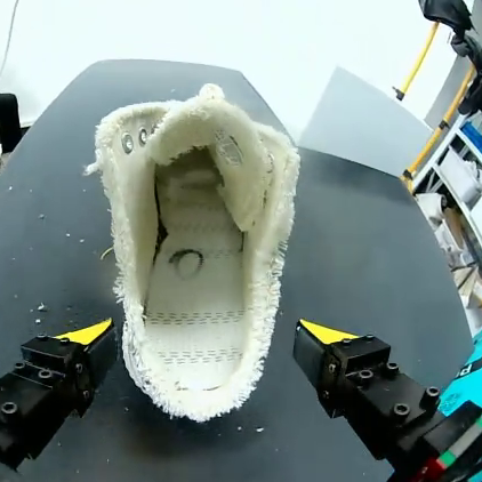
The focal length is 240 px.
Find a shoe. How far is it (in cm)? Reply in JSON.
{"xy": [200, 178], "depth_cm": 19.3}
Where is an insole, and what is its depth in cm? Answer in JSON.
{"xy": [195, 306], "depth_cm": 14.7}
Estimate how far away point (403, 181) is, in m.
0.384
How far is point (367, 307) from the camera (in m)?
0.185
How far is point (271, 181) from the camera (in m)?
0.112
